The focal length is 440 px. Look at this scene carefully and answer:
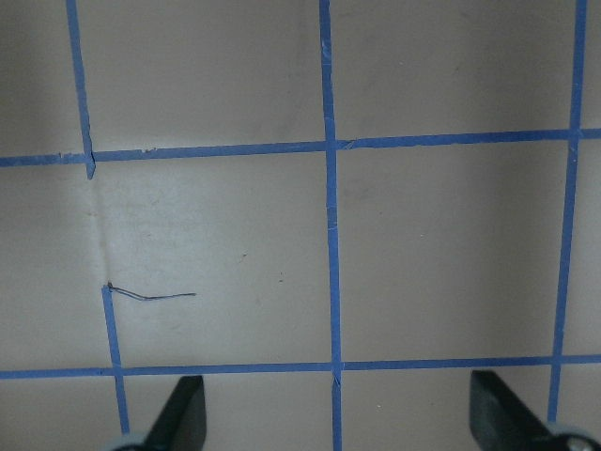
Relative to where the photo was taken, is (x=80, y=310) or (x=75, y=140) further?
(x=80, y=310)

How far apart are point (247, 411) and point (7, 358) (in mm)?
279

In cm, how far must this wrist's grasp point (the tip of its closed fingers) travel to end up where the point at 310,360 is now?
33.4

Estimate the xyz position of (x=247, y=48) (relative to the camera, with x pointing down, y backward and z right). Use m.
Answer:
(-0.170, -0.419, -0.053)

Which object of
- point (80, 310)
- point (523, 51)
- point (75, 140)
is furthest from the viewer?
point (80, 310)

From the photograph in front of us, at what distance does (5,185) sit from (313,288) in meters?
0.340

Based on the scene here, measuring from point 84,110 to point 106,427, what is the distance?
357 mm

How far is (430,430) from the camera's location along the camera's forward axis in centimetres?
49.4

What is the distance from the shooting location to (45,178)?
0.451 meters

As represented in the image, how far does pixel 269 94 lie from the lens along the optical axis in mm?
427

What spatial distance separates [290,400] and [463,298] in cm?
22.1

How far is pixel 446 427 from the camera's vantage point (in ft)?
1.616

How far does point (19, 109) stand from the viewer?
438mm

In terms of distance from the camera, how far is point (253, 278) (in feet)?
1.526

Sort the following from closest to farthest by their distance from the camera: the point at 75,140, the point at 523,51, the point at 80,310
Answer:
the point at 523,51 → the point at 75,140 → the point at 80,310

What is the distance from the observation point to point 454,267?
45.6cm

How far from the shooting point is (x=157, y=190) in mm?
450

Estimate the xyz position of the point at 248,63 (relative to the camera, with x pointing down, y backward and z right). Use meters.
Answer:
(-0.157, -0.422, -0.052)

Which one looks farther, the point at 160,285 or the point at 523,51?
the point at 160,285

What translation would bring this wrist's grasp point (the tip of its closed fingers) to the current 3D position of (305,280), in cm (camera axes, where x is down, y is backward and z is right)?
(0.1, -30.3, -0.8)

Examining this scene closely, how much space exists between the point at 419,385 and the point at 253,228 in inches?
9.94

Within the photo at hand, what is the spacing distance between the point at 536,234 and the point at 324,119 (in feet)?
0.807

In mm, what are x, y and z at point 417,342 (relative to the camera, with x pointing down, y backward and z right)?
(127, -473, 124)

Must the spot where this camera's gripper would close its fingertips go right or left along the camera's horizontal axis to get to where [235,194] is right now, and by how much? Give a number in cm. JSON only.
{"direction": "left", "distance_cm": 8.1}

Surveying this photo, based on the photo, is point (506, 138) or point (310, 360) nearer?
point (506, 138)

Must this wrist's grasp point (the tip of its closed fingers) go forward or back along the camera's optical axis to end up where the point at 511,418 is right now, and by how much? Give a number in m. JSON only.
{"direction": "back", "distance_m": 0.044}

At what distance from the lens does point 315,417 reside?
49.5cm
